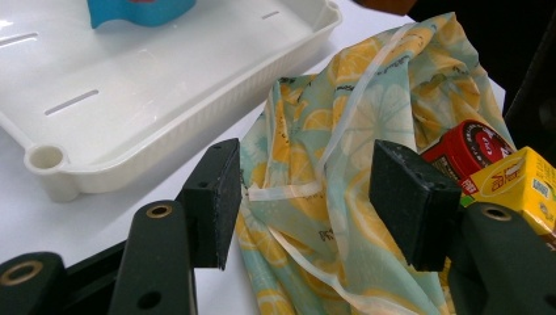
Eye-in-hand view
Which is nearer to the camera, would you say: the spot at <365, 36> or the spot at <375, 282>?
spot at <375, 282>

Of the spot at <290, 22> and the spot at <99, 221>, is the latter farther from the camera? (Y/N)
N

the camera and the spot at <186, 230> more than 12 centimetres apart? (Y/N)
N

